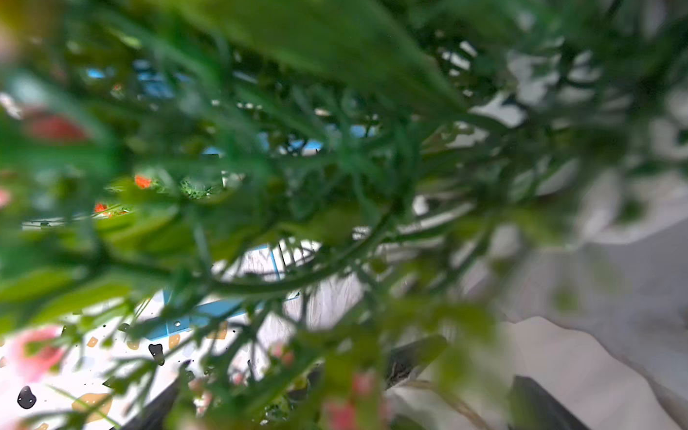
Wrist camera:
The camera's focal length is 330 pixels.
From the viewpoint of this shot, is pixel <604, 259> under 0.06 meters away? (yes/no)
no
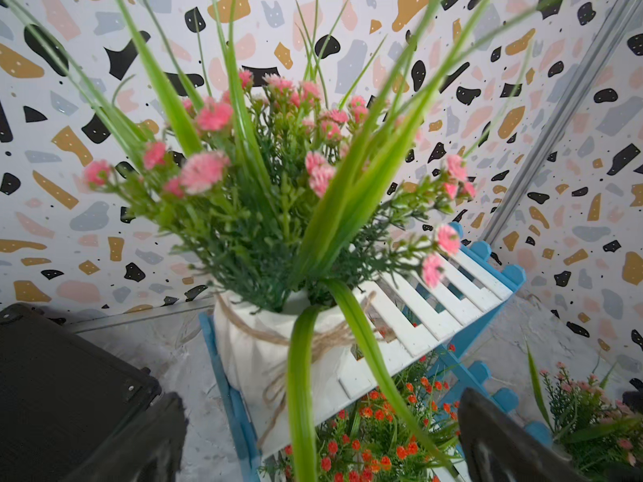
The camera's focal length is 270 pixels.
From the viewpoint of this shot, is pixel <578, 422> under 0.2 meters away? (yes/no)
no
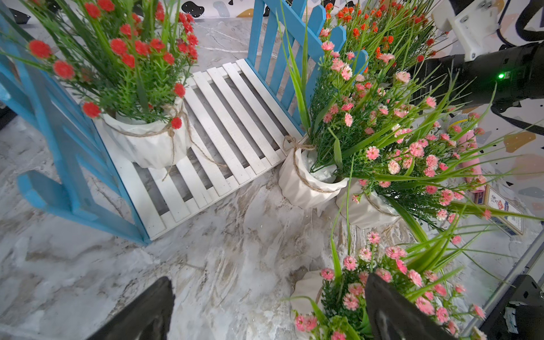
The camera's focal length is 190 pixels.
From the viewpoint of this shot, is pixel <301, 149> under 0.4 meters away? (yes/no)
yes
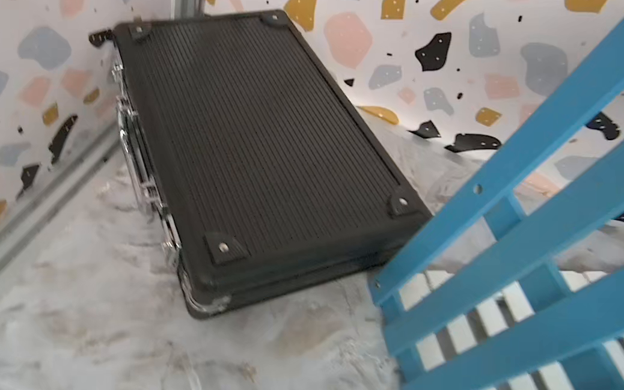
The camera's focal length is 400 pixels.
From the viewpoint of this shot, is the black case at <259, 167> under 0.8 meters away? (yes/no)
yes
